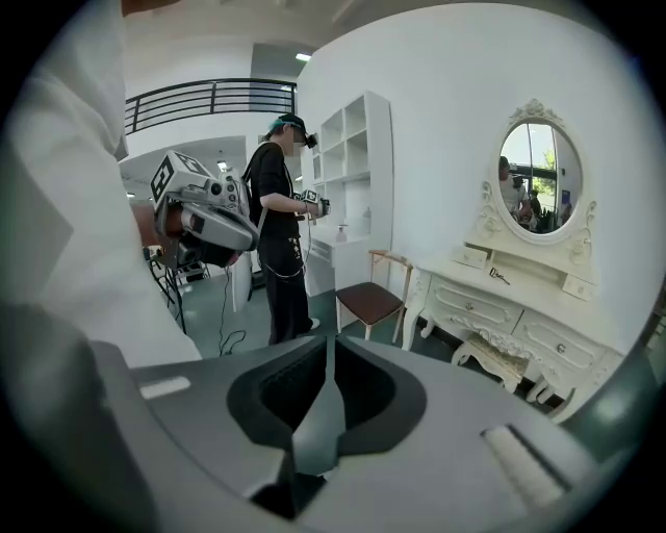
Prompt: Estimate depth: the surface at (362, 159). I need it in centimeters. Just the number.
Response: 128.8

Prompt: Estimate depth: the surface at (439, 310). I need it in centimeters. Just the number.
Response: 63.7

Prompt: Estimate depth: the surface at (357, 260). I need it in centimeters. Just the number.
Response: 118.7

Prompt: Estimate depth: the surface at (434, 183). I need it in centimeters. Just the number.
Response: 90.6

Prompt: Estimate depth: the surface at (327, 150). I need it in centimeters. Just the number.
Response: 141.6

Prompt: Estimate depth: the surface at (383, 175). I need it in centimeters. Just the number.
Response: 109.8

